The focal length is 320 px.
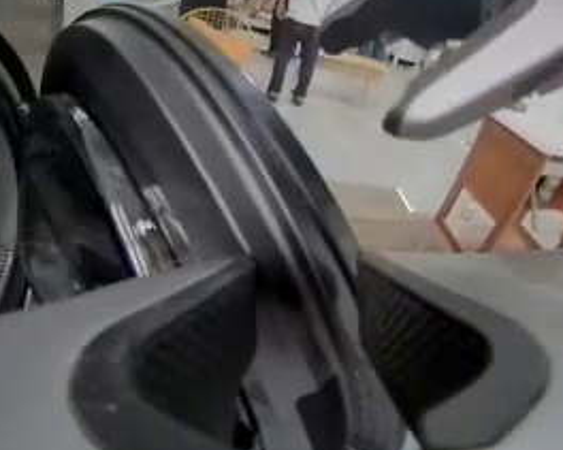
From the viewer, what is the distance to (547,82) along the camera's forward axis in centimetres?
9.0

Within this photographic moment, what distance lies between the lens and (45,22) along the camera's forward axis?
0.271 metres

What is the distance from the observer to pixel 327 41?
0.468 feet

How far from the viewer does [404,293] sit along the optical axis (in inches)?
3.62

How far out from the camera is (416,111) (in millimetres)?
100

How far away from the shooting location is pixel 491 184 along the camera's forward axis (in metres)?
1.186

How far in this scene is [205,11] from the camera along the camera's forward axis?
1964mm

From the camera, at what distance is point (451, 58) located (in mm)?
95

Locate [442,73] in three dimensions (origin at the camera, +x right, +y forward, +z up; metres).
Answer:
(0.058, 0.096, 0.050)

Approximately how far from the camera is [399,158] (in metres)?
2.155
